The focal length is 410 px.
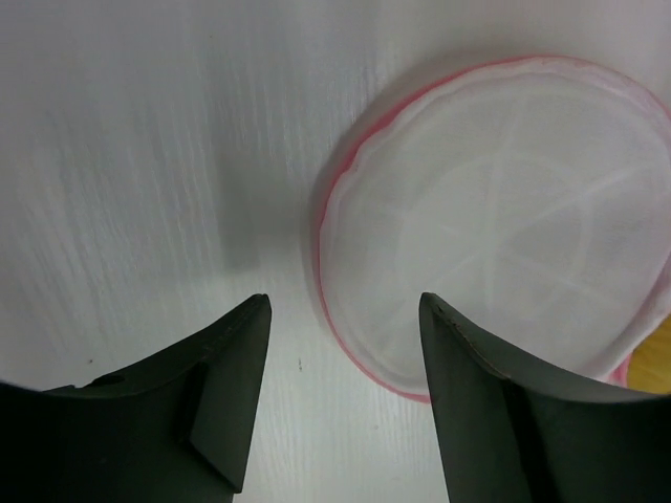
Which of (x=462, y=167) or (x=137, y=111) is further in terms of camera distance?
(x=462, y=167)

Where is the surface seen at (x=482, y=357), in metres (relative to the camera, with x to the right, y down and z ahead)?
(0.030, 0.022, 0.086)

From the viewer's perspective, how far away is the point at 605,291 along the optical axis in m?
0.217

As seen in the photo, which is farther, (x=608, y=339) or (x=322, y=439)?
(x=608, y=339)

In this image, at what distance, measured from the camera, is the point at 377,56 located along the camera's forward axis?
13.9 cm

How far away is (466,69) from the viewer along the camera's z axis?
149 mm

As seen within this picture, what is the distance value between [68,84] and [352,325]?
0.134 m

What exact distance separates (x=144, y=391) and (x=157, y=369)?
0.067ft

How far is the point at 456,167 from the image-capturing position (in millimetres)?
165

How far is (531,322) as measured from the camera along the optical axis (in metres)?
0.211

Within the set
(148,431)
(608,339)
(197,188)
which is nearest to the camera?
(148,431)

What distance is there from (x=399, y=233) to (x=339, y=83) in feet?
0.209

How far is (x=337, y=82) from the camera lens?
138 millimetres

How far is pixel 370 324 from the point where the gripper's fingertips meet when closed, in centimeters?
4.1

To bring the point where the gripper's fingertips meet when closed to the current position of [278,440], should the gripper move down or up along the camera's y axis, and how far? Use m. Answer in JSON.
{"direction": "down", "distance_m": 0.074}

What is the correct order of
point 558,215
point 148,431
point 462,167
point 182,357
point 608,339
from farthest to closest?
point 608,339
point 558,215
point 462,167
point 182,357
point 148,431

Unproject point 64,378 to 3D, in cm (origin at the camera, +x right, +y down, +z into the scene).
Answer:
(-10.4, 4.8, 15.3)

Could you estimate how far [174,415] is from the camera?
68 mm

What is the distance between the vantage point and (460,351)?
0.094m

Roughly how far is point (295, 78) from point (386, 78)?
0.032m

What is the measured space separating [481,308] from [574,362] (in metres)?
0.082

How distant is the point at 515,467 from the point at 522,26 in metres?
0.149

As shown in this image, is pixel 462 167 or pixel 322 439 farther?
pixel 322 439

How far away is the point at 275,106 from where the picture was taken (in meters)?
0.136

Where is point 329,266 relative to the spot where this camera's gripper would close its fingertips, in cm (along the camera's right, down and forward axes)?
(-0.5, -1.3, 1.7)

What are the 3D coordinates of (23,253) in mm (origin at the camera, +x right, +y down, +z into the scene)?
(-103, 0, 132)

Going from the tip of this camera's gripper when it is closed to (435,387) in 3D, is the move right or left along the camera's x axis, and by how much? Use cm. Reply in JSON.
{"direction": "right", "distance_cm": 2.7}
